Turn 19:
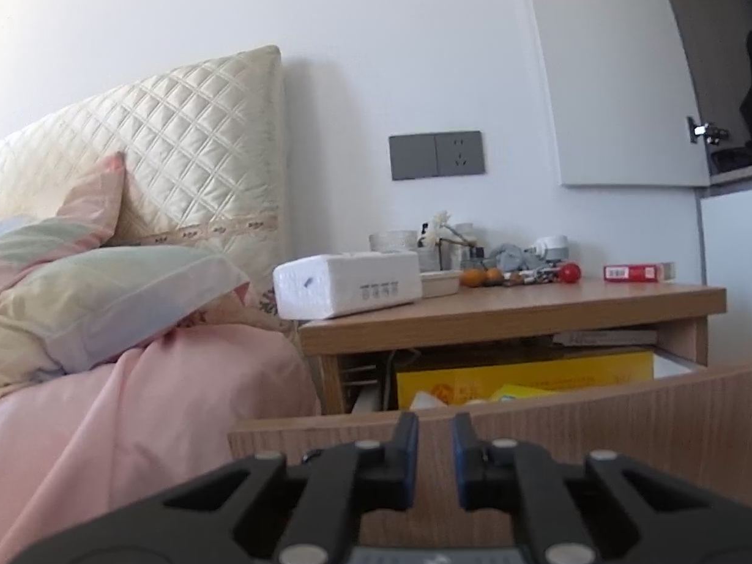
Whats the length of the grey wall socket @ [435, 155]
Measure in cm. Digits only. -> 17.7
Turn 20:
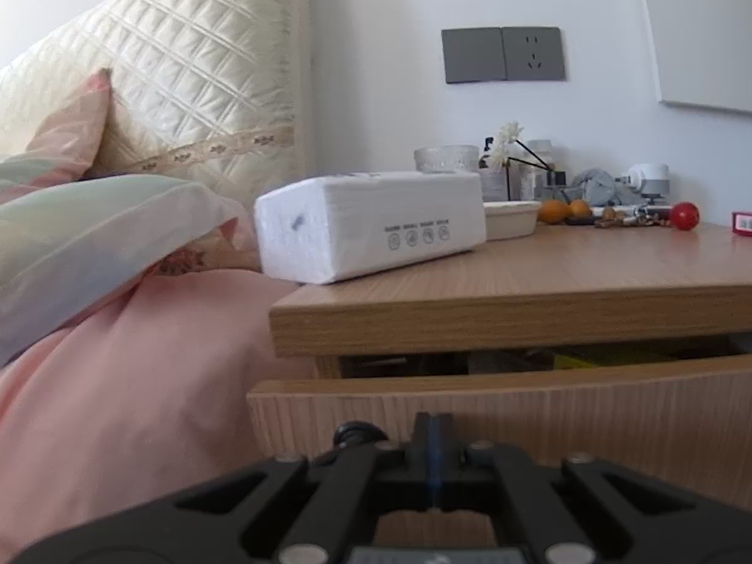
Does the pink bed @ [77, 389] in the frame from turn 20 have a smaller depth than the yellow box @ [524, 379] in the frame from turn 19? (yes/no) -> Yes.
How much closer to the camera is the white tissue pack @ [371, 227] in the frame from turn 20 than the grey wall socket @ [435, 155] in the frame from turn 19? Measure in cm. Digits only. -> 55.6
